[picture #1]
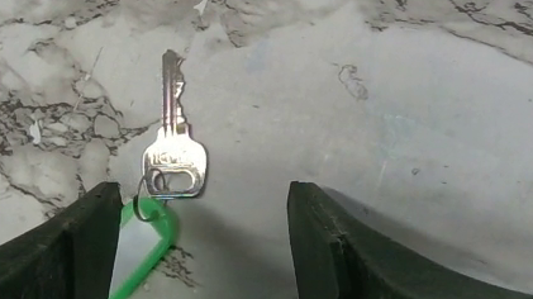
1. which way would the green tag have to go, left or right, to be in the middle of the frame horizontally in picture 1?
Right
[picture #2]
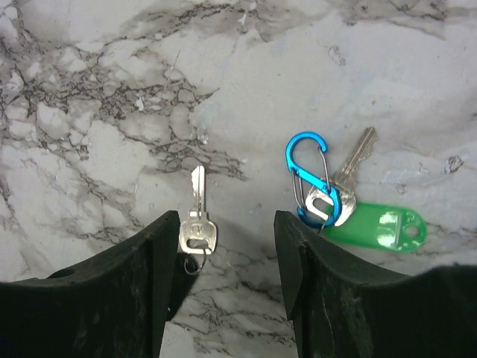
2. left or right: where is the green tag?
Right
